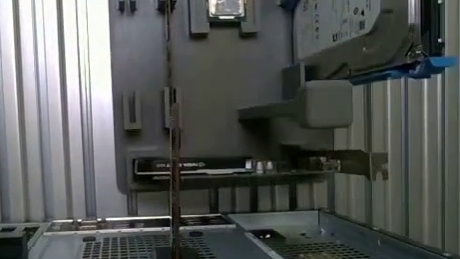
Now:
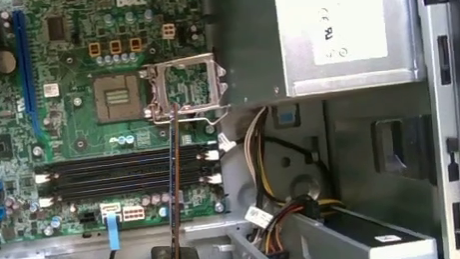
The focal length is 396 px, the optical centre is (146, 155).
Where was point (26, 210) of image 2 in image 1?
out of view
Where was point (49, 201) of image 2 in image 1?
out of view
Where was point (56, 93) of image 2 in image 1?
out of view
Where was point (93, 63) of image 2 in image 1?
out of view
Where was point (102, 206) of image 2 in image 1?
out of view
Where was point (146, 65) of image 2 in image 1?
out of view
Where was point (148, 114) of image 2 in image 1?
out of view
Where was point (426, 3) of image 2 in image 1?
out of view
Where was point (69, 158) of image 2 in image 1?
out of view
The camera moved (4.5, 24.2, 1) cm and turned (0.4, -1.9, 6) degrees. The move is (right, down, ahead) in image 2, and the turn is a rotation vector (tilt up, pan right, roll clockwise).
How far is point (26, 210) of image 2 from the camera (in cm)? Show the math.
Same point in image 1: out of view, so can't triangulate
Depth by eye ≈ 35.6 cm
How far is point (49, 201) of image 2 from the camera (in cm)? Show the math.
Same point in image 1: out of view, so can't triangulate
Depth by eye ≈ 34.0 cm
